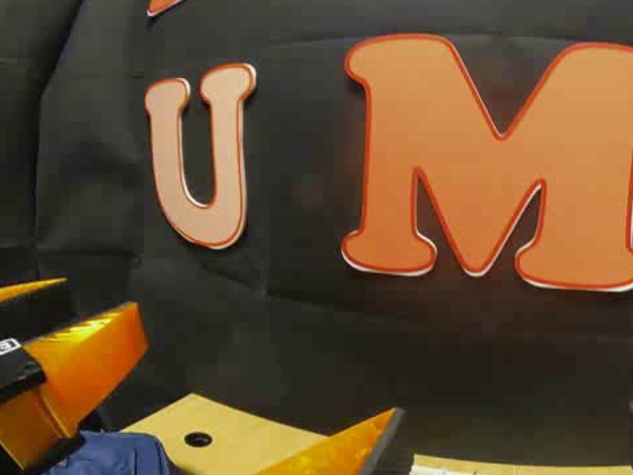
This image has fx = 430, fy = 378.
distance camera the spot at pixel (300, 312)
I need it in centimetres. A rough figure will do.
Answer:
60 cm
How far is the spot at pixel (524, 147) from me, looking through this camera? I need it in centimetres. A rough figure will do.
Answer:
38 cm
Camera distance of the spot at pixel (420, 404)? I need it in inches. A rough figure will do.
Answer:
22 in
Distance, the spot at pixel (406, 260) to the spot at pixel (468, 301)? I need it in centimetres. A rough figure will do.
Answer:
9 cm
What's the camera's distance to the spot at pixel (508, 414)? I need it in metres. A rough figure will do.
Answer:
0.50 m
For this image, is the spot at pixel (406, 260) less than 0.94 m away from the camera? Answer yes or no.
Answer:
yes
